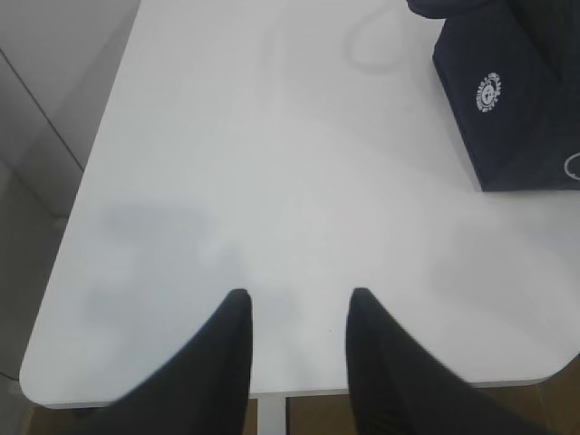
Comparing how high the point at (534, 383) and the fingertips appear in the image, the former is lower.
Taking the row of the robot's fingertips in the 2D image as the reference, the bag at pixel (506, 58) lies above it.
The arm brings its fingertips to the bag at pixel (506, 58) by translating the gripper 17.7 cm right, 5.3 cm up and 29.8 cm forward.
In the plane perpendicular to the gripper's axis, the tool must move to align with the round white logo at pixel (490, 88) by 17.6 cm right and 2.7 cm up.
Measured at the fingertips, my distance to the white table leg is 25.3 cm.
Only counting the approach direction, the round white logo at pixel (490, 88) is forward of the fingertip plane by 31.7 cm.
